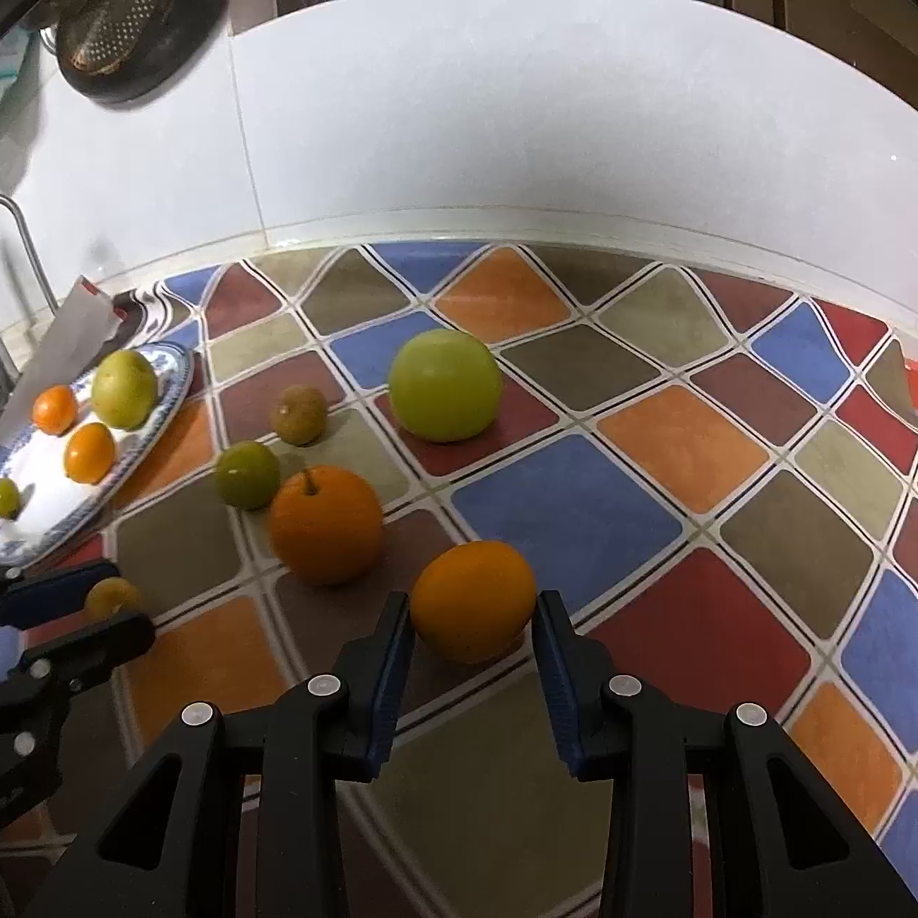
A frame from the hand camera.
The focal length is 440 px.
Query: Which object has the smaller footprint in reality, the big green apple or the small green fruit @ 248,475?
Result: the small green fruit
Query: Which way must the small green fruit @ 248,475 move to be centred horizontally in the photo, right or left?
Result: right
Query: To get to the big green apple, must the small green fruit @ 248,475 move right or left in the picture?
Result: right
